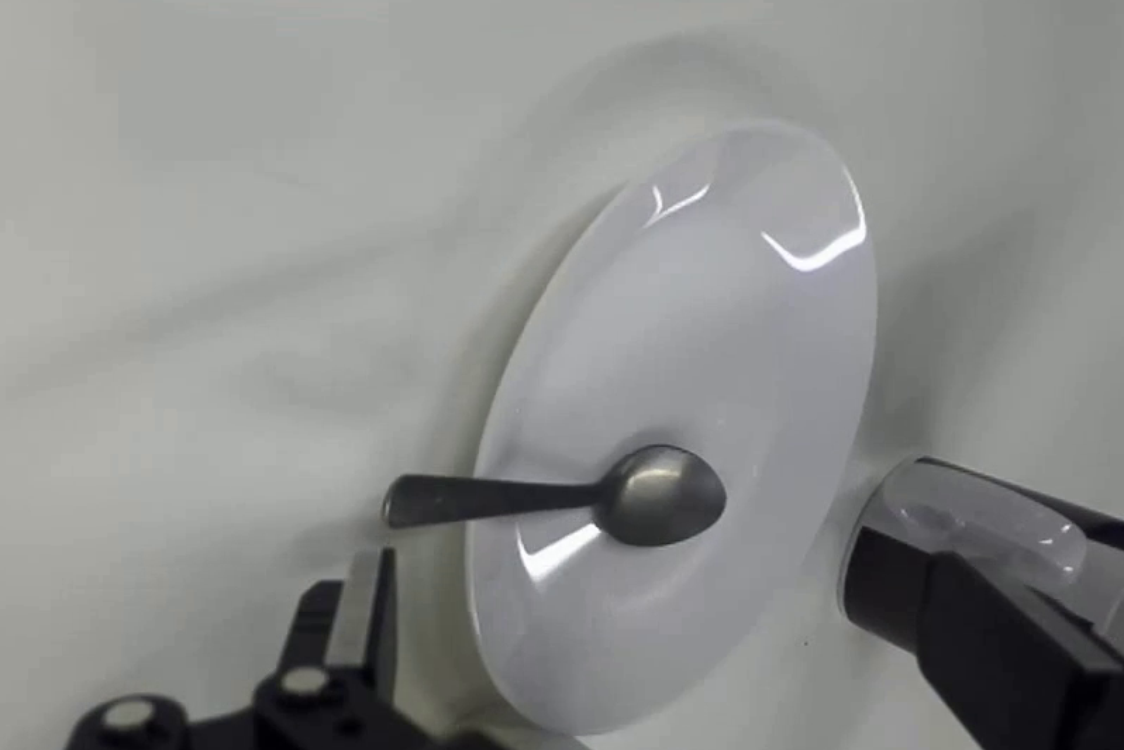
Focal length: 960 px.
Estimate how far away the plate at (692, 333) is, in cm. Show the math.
Physical span ≈ 18.5 cm
Opposite edges: (534, 720), (810, 135)
Span in the image = √((810 − 534)² + (720 − 135)²) = 647 px
Distance = focal length × physical span / span in the image = 960 × 18.5 / 647 = 27.4 cm
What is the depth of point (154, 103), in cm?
16.8
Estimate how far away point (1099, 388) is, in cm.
59.9
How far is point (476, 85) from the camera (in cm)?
21.2
